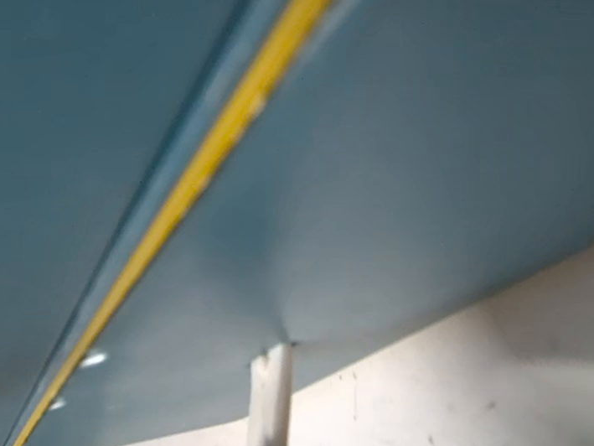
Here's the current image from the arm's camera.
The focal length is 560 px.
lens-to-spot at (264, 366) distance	11.3cm
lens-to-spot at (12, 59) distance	3.5cm
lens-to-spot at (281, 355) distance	11.2cm
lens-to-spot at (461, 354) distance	12.1cm
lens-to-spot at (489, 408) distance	11.6cm
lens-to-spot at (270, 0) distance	3.8cm
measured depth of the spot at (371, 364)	14.5cm
